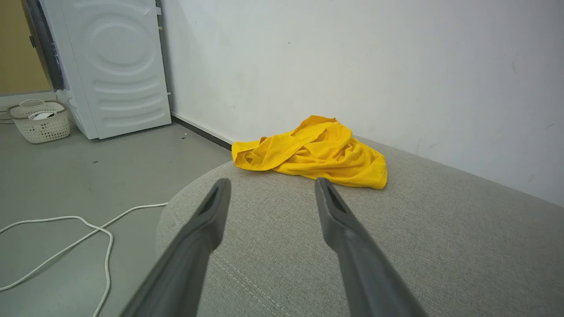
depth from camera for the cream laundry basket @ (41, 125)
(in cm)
110.8 centimeters

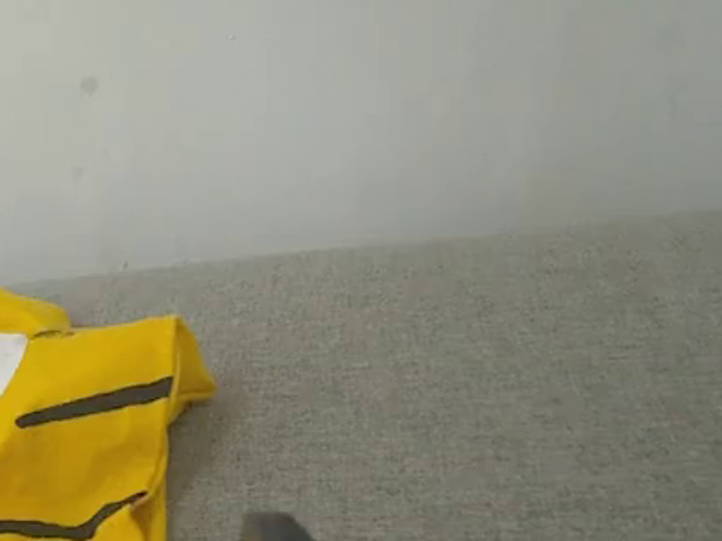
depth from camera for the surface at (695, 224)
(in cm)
41.7 centimeters

